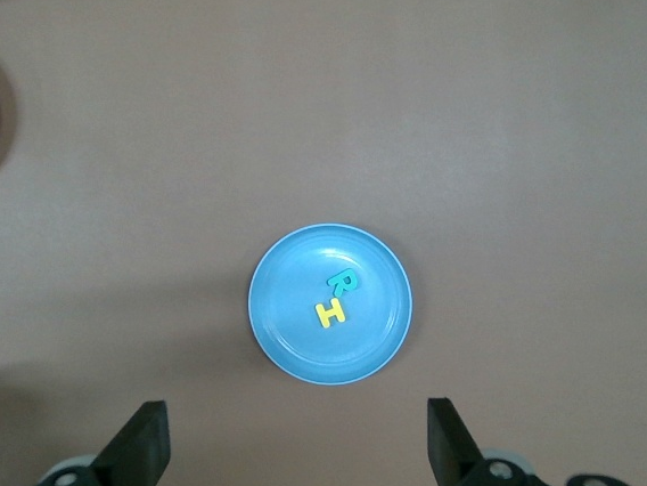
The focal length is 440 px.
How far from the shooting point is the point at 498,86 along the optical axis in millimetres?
533

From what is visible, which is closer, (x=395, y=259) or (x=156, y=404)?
(x=156, y=404)

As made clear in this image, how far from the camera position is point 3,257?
57.4 cm

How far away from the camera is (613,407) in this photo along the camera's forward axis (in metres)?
0.546

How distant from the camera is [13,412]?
23.02 inches

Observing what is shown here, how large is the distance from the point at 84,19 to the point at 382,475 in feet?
2.265

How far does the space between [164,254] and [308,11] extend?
0.351 metres

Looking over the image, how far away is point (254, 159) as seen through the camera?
1.809ft

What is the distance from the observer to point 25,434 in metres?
0.586

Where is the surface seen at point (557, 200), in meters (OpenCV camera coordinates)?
(0.288, -0.053, 0.536)

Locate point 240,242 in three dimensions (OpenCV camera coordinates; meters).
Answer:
(-0.104, -0.001, 0.558)

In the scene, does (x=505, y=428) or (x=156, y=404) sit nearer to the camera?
(x=156, y=404)

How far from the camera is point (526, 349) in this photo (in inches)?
21.55

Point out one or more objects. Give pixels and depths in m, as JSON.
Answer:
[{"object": "blue plate", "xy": [330, 305], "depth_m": 0.547}]

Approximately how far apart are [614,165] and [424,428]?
1.319 ft

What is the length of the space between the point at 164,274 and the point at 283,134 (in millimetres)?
233

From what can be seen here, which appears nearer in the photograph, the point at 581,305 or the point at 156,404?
the point at 156,404

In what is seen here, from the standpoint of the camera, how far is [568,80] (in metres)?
0.528
